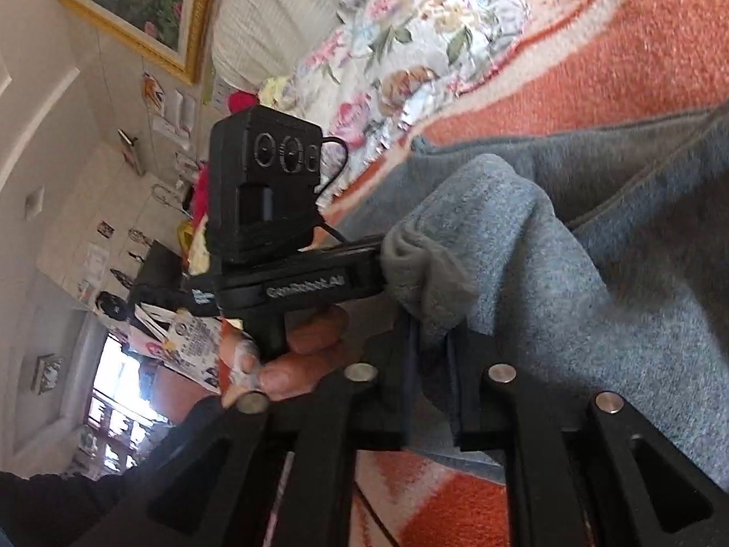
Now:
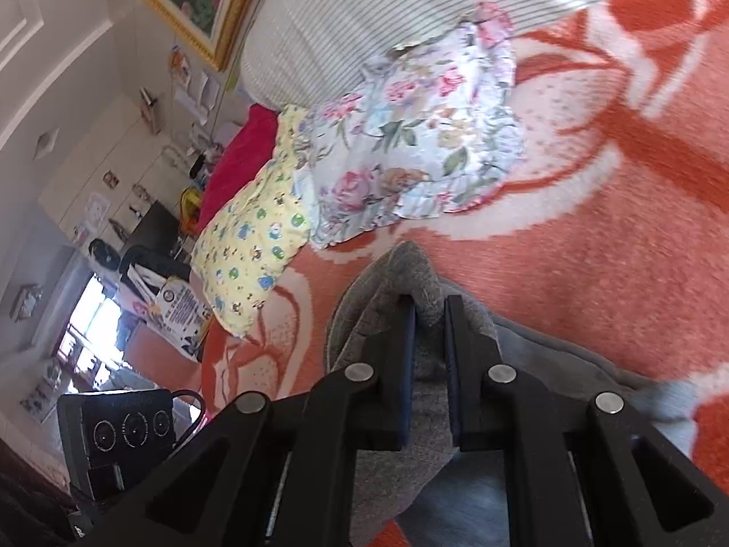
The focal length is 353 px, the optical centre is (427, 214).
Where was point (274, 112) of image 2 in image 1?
[253, 93]
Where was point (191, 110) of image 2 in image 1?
[172, 138]
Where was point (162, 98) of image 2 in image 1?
[141, 135]
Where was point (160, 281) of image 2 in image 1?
[169, 315]
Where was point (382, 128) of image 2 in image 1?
[371, 45]
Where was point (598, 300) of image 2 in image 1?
[679, 66]
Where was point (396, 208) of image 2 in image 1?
[403, 117]
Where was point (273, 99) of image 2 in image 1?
[250, 78]
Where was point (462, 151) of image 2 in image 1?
[464, 31]
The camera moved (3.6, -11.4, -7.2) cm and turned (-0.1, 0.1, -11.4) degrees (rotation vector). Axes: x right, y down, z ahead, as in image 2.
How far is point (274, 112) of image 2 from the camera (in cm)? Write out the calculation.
In image 1: (253, 93)
Lens distortion: too large to triangulate
Estimated depth ≈ 83.6 cm
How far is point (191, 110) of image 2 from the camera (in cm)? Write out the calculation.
In image 1: (172, 138)
Lens distortion: too large to triangulate
Estimated depth ≈ 165.7 cm
